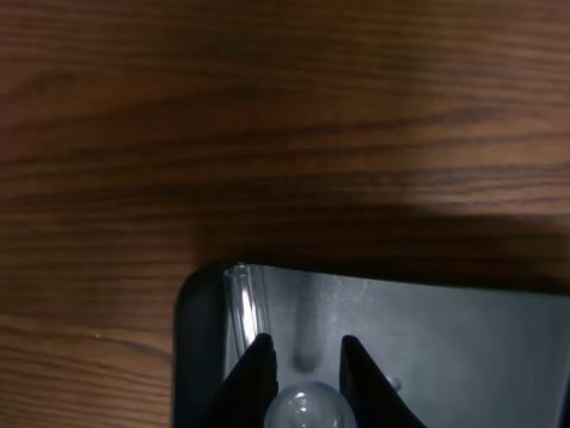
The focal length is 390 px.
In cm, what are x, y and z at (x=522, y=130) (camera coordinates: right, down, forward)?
(10.7, -3.7, 16.7)

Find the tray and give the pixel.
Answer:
(201,349)

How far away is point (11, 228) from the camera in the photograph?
19.4 centimetres

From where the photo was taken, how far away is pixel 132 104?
0.588ft

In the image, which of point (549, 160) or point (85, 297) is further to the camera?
point (85, 297)

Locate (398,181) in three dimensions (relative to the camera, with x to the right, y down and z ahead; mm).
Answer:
(51, -15, 171)

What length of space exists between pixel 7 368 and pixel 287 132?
18.6 cm

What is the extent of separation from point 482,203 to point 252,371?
13.9 centimetres

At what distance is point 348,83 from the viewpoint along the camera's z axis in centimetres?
17.1

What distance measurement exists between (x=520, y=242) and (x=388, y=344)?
0.077 meters

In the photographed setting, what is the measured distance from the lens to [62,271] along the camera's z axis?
19.3 cm

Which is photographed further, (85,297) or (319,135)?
(85,297)

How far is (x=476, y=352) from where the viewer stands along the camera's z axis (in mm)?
176

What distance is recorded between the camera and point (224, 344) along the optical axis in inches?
7.34

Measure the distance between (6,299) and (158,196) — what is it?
0.095m

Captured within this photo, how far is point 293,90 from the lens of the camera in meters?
0.173

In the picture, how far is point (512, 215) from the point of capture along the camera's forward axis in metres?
0.170
